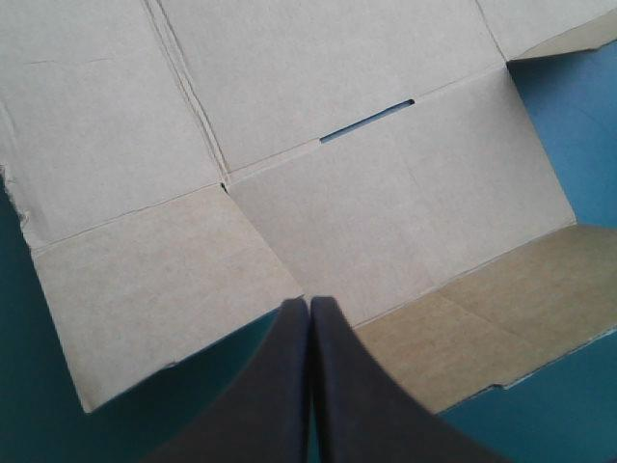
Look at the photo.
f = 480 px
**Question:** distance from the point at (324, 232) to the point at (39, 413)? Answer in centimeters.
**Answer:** About 17.2 cm, straight-line.

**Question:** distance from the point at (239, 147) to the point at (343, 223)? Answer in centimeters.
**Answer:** About 7.1 cm, straight-line.

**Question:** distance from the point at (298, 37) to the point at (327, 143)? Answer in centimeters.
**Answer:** About 6.2 cm, straight-line.

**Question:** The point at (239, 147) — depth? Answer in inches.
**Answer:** About 10.3 in.

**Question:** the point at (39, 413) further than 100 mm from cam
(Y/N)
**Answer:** Y

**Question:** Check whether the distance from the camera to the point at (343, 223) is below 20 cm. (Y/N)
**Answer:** N

